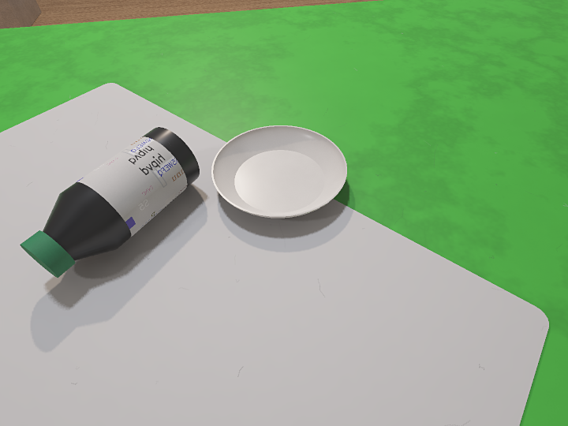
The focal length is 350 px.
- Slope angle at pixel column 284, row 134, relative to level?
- About 46°
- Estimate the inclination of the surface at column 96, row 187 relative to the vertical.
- About 77°
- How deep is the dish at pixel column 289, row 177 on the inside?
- About 1.5 centimeters
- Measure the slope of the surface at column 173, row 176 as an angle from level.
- About 73°
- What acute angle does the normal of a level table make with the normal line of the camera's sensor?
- About 41°
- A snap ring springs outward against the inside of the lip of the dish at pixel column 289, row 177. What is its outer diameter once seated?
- About 11.0 centimeters
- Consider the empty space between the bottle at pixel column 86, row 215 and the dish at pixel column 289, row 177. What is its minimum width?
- About 0.9 centimeters
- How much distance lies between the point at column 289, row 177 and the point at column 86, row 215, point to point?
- About 15.8 centimeters
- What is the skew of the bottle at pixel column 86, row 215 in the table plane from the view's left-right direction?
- About 58°
